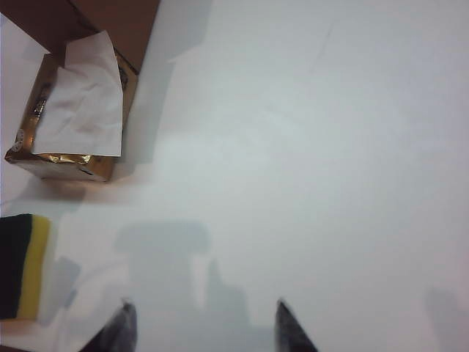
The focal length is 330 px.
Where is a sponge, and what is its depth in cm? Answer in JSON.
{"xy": [25, 231], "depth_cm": 34.6}
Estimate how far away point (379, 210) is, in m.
0.288
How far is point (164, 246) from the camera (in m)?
0.330
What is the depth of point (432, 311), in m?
0.254
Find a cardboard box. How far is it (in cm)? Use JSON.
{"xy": [54, 22], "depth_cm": 34.0}
